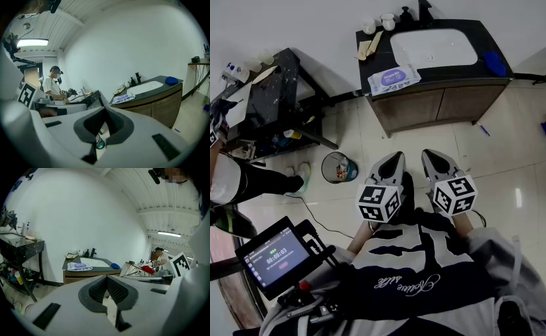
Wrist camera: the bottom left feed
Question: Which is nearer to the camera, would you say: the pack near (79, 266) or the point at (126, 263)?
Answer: the pack near (79, 266)

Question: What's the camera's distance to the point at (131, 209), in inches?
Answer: 51.1 inches

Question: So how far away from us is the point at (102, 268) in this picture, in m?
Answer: 0.594 metres

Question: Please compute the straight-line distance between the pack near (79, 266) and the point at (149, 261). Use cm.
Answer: 562.8 centimetres

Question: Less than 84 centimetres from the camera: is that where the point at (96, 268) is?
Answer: yes

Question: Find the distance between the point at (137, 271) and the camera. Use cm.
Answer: 280.1 centimetres

